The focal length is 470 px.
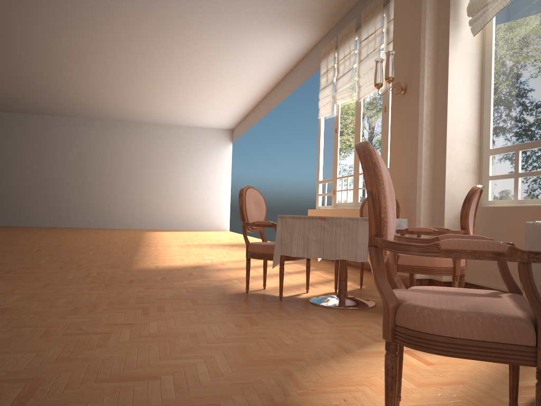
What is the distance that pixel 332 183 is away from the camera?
25.3 ft

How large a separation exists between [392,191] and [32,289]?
3.32m

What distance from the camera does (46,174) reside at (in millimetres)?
16798

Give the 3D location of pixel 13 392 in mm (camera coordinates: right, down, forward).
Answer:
(-932, 666, 1699)

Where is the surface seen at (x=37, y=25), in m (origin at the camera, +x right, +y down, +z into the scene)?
(-4.24, -3.34, 8.54)

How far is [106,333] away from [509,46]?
381 cm

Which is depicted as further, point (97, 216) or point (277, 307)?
point (97, 216)

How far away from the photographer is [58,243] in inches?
351

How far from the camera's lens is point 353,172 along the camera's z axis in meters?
6.95

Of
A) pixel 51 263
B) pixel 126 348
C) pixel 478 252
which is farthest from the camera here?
pixel 51 263

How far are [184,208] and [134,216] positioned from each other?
1.86 meters

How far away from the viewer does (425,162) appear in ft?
14.1

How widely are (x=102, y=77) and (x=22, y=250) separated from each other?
19.4 feet

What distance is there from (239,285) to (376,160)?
125 inches

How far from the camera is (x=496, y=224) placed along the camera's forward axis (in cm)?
380

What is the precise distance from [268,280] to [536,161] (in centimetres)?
265

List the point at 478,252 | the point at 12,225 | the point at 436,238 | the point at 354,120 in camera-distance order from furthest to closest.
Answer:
the point at 12,225, the point at 354,120, the point at 436,238, the point at 478,252

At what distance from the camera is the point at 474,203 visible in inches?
128

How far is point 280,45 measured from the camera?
9178 mm

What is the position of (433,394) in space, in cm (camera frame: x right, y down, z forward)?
(63, 72, 181)

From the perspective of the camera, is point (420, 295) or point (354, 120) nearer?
point (420, 295)

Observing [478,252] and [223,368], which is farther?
[223,368]

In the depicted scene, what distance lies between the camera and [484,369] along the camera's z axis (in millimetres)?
2134
